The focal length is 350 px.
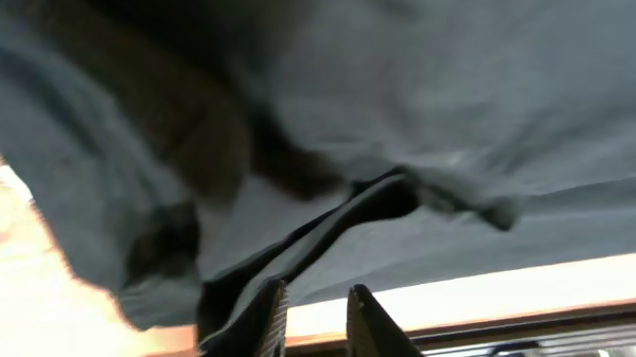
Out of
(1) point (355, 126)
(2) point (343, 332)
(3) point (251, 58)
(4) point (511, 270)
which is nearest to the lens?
(3) point (251, 58)

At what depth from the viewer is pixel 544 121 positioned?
16.4 cm

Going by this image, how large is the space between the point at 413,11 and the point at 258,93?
0.068 m

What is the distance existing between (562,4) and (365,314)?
0.449 ft

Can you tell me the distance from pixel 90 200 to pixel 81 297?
0.349ft

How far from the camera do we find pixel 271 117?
15.0cm

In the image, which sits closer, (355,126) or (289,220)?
(355,126)

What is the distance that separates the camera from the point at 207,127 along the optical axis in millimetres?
151

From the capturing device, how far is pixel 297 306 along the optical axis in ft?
0.898

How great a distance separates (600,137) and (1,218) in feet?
1.035

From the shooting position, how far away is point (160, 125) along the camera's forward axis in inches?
5.85

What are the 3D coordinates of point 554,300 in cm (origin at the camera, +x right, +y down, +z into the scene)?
(20.9, 10.8, 30.1)

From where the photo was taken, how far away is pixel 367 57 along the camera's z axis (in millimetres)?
136

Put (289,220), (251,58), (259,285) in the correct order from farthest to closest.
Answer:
1. (259,285)
2. (289,220)
3. (251,58)

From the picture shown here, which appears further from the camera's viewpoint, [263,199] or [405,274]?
[405,274]

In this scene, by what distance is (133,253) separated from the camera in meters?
0.210

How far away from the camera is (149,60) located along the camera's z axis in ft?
0.432

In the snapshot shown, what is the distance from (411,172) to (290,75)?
8.0 centimetres

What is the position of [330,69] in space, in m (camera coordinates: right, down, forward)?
(0.005, -0.044, 0.139)

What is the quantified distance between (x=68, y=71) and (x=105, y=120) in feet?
0.075

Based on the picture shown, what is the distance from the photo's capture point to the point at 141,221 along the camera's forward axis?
0.193 metres

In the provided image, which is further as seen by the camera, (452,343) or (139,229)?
(452,343)

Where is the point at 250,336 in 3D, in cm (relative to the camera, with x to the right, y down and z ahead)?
(-1.2, 2.9, 6.3)
